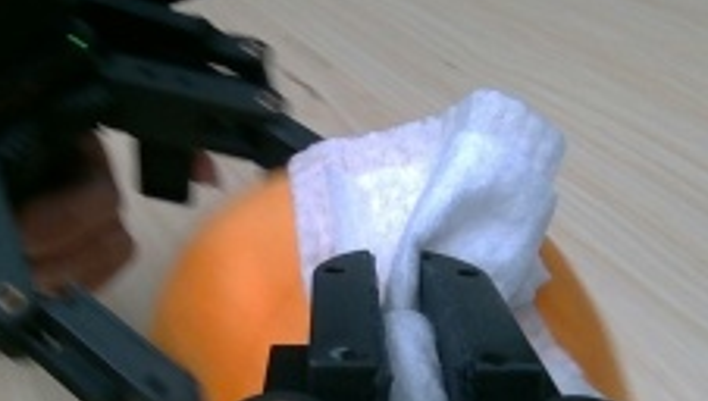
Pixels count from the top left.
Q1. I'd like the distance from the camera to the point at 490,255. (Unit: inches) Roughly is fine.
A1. 5 inches

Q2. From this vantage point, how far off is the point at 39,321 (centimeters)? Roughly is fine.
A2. 14 centimeters

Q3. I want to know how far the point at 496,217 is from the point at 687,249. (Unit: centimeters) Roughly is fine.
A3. 21 centimeters

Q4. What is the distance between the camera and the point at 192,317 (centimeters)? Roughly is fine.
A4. 13 centimeters

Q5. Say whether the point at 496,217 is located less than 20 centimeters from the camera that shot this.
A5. yes

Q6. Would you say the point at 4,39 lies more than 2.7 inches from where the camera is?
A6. yes

